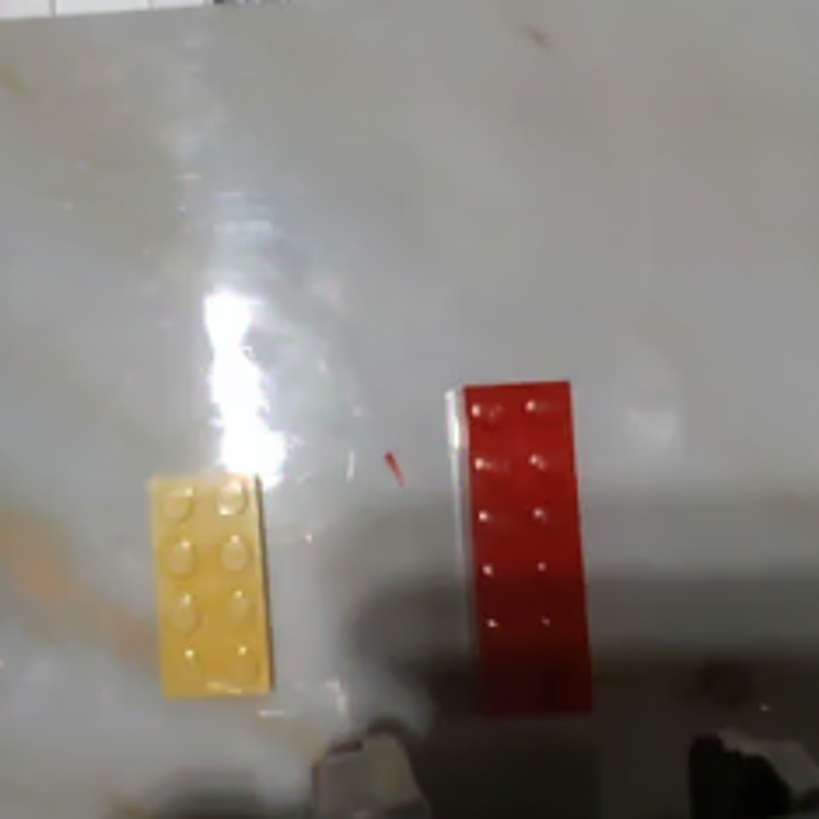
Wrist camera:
Question: If a spotlight crossed the photo starting at the left edge, would it light the yellow brick at x=211, y=607 before or after lighting the centre?
Answer: before

Question: Pulling the yellow brick at x=211, y=607 toward the side edge of the photo it's farthest from: right or left?
Answer: right

